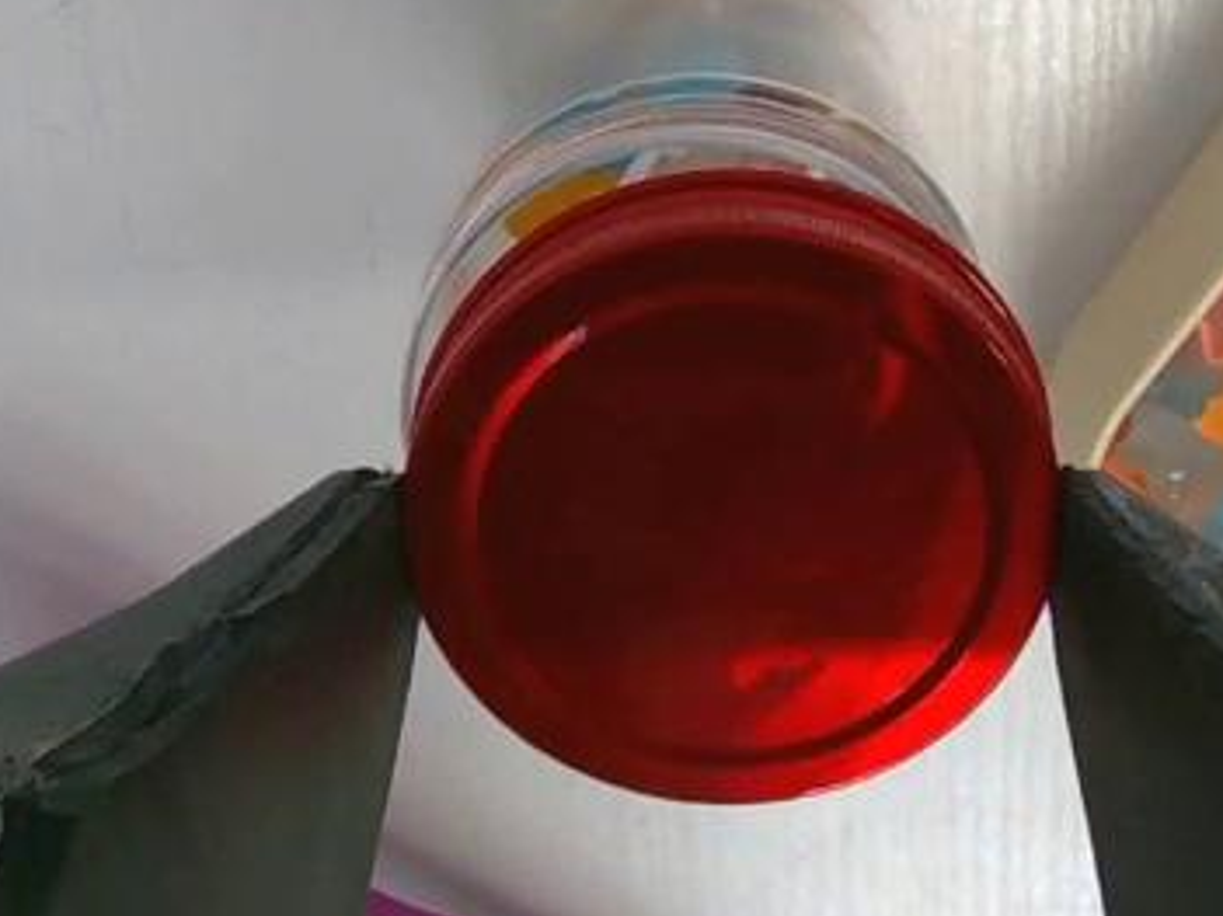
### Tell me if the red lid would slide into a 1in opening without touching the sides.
No

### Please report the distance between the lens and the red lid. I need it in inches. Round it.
5in

